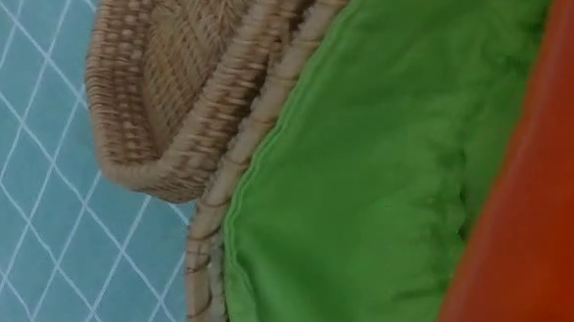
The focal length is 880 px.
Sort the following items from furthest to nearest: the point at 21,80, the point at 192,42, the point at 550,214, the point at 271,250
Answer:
the point at 21,80, the point at 192,42, the point at 271,250, the point at 550,214

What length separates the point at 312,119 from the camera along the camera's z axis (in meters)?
0.267

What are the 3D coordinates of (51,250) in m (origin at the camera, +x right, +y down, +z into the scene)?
(-0.141, 0.053, 0.520)

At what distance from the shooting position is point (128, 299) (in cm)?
47.1

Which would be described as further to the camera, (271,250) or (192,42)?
(192,42)

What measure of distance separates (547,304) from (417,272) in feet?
0.668

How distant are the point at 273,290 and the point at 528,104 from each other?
0.569 ft

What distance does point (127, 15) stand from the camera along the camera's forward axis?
0.409 meters

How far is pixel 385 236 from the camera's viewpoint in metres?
0.296

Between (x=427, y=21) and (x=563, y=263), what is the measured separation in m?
0.183

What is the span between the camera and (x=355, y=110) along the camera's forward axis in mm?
278

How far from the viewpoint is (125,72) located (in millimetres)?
409

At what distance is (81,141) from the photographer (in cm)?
50.1

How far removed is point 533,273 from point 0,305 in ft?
1.686

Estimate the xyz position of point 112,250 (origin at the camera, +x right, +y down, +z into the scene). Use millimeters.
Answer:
(-97, 49, 482)

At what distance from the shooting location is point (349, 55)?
0.846 feet

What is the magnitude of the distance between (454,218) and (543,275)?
8.08 inches

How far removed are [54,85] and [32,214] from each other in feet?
0.266

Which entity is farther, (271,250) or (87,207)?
(87,207)

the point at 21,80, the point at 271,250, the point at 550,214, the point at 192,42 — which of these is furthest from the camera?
the point at 21,80

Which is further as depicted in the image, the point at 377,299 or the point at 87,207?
the point at 87,207

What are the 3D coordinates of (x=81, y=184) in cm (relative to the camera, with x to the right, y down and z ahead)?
(-11.8, 1.3, 49.9)

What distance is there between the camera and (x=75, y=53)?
0.508 meters
